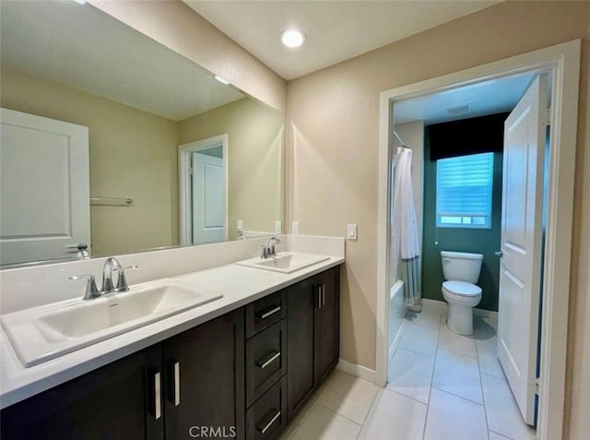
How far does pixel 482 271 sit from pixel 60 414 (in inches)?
141

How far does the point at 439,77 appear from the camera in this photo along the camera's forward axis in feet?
5.01

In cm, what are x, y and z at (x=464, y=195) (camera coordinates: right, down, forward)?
(202, -30, 299)

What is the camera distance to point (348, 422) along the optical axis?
4.85 ft

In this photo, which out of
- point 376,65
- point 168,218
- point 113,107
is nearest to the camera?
point 113,107

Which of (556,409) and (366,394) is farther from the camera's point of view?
(366,394)

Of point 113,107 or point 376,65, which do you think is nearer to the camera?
point 113,107

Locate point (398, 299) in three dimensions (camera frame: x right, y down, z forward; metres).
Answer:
(1.04, 0.80, 2.52)

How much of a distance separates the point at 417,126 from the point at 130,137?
10.1ft

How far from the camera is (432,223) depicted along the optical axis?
3.17m

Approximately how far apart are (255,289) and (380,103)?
1.48m

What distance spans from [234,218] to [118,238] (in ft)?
2.60

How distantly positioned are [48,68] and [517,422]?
9.76ft

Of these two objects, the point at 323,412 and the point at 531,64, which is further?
the point at 323,412

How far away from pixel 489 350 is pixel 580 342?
125cm

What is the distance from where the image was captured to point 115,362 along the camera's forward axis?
70 cm

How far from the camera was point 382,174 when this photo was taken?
1.74 meters

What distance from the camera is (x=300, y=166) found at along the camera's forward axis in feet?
6.97

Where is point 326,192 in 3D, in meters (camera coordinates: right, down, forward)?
(0.25, -0.22, 1.99)

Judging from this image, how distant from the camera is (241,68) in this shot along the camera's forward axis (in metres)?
1.77

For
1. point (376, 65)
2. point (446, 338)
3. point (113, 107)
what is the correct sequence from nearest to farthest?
point (113, 107), point (376, 65), point (446, 338)

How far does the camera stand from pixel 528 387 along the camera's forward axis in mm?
1441

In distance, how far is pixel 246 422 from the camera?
110 centimetres
